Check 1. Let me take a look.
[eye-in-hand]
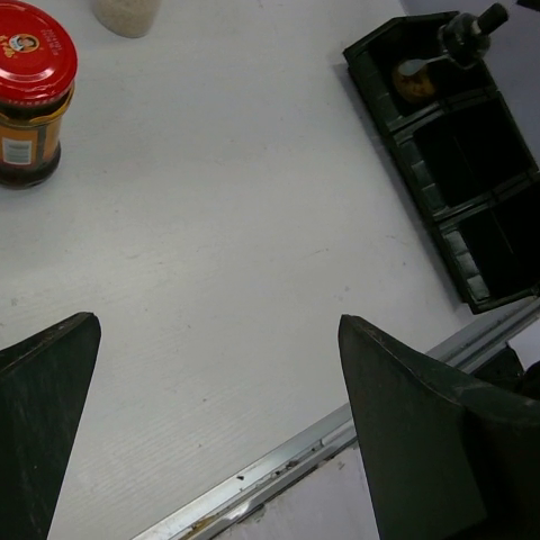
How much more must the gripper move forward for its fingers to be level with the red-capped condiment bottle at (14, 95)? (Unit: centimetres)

15.0 cm

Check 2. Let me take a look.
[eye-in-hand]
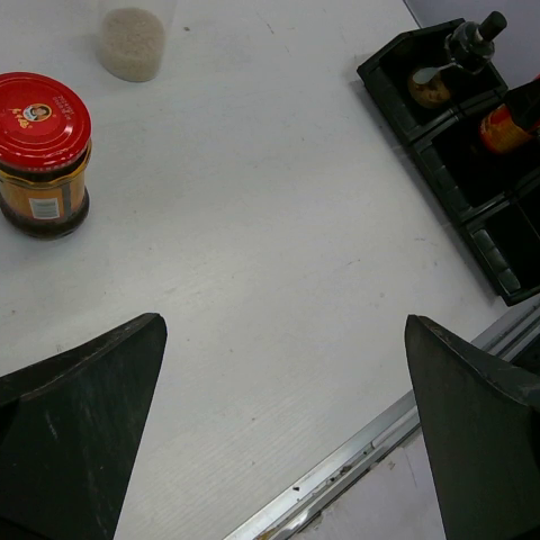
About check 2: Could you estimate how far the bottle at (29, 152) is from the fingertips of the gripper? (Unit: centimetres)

21.0 cm

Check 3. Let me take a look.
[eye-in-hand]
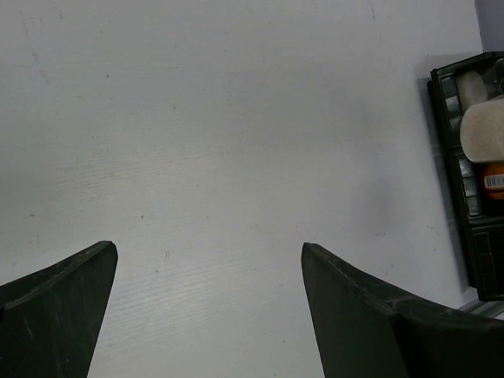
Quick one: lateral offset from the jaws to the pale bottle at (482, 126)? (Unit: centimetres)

right by 26.3 cm

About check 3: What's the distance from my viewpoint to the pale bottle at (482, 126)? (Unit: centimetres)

33.2 cm

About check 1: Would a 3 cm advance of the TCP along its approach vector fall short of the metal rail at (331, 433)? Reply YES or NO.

YES

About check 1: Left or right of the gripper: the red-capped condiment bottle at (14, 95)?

left

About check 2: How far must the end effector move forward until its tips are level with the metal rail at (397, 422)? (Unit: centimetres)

9.4 cm

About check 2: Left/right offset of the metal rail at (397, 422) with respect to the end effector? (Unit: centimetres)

right by 11.0 cm

